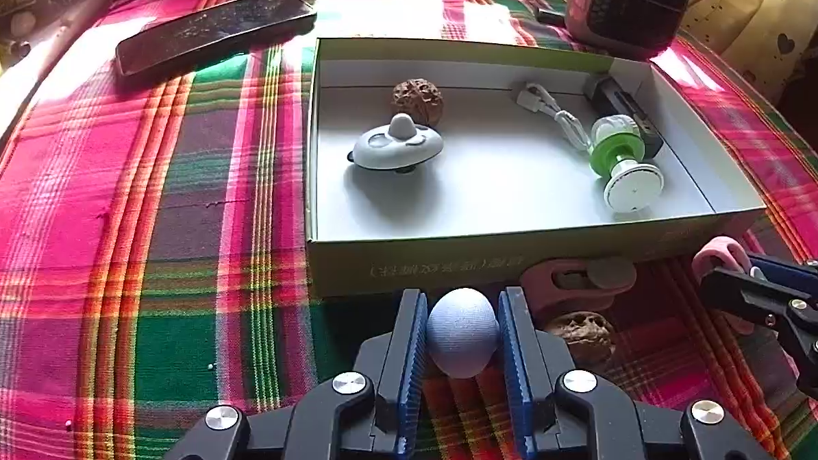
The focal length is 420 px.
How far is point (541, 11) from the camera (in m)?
0.394
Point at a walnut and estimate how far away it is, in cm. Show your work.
Location: (418, 99)
Edges: (392, 88), (442, 111)
Size in the image = sqrt((442 - 392)^2 + (111 - 88)^2) = 55 px
Real size ≈ 3.1 cm
Depth = focal length * real size / size in the image = 420 * 3.1 / 55 = 23.7 cm
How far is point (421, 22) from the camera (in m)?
0.332
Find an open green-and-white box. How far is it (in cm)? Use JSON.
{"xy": [516, 253], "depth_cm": 15.7}
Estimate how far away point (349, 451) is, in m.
0.065
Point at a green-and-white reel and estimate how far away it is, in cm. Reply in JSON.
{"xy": [622, 167], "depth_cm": 21.1}
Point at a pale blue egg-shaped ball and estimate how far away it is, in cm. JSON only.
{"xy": [461, 332], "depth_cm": 10.8}
